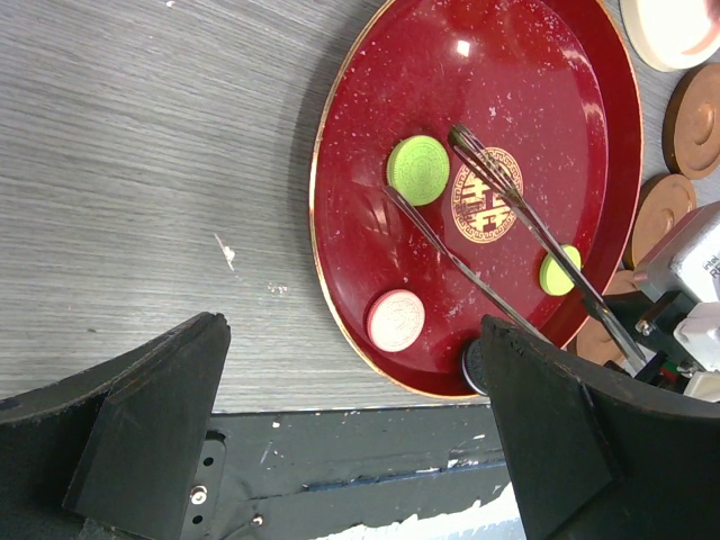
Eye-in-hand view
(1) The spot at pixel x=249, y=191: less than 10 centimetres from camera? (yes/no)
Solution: no
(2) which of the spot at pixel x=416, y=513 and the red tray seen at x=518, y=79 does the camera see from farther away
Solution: spot at pixel x=416, y=513
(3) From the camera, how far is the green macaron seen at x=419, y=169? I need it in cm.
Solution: 28.3
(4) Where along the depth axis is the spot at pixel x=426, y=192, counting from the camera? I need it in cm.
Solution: 29.4
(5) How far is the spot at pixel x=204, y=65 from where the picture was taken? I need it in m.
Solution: 0.222
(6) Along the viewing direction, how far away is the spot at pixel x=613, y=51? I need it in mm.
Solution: 326
